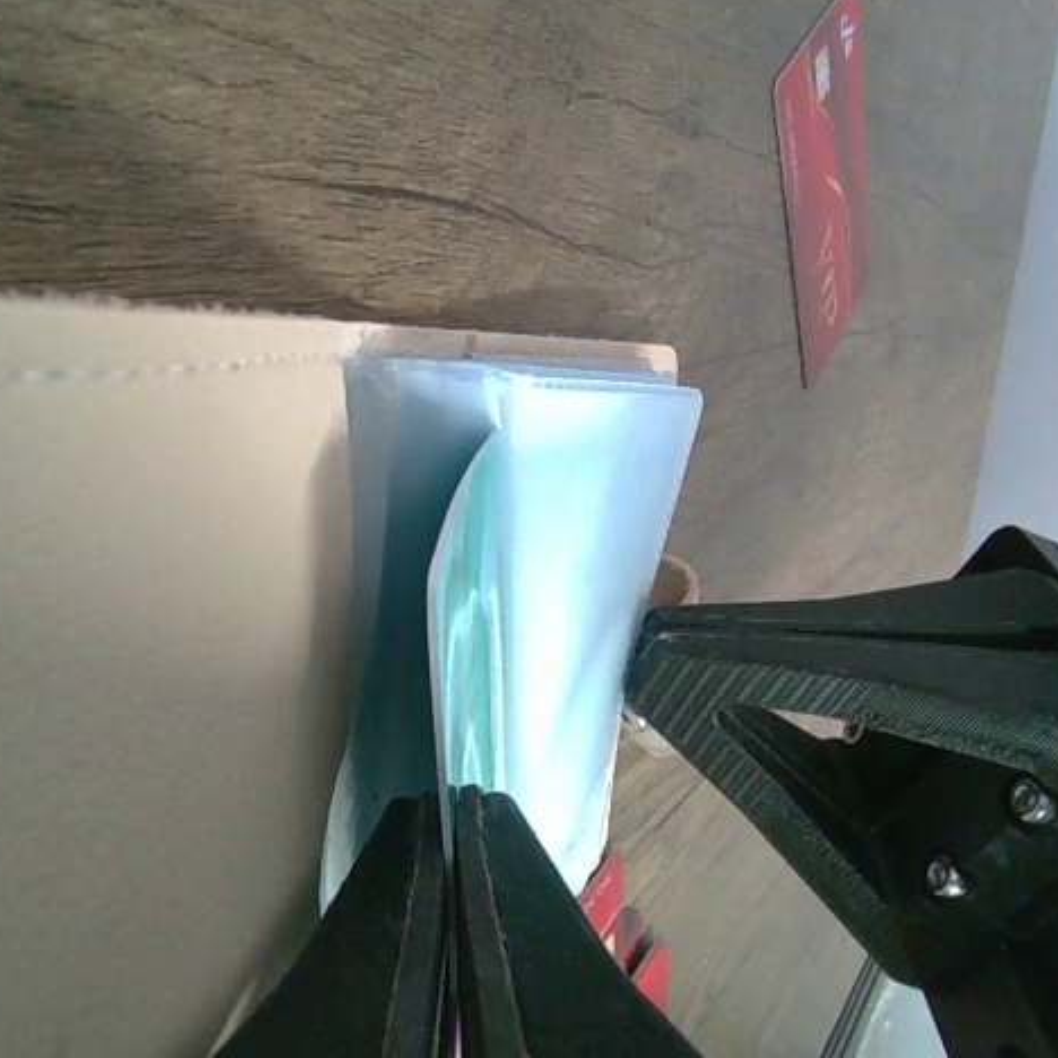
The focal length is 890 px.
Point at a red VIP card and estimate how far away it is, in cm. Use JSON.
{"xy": [821, 84], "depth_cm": 20.6}
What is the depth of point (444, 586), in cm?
10.3
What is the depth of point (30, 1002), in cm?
7.7
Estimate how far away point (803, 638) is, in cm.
14.5
